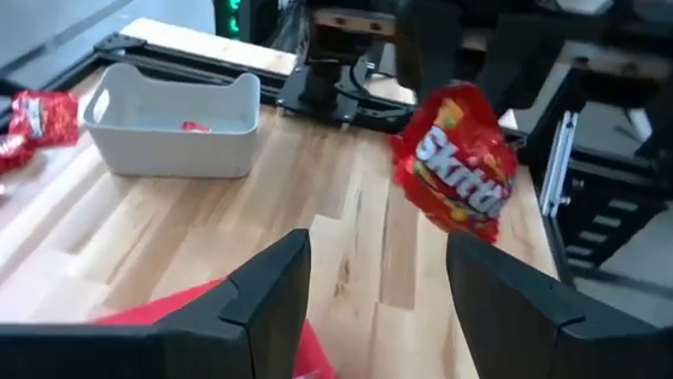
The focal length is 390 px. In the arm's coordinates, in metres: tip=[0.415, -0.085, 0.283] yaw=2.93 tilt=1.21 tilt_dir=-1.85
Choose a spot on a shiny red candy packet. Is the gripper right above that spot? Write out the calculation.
Shiny red candy packet: at (456, 164)
Spot straight below the gripper: below the image
Offset right in the image ≈ 0.029 m
Offset up in the image ≈ 0.040 m
Image right, in the arm's axes = (cos(yaw), sin(yaw)) = (cos(2.93), sin(2.93)) = (-0.978, 0.210)
Image up, in the arm's axes = (-sin(yaw), cos(yaw)) = (-0.210, -0.978)
Move = offset right * image right + offset up * image up = 0.029 * (-0.978, 0.210) + 0.040 * (-0.210, -0.978) = (-0.037, -0.033) m
Target = tip + move = (0.415, -0.085) + (-0.037, -0.033) = (0.378, -0.118) m
Distance to move = sqrt((-0.037)^2 + (-0.033)^2) = 0.050 m
Lined up (within 0.02 m)? 0.050 >= 0.02, so no
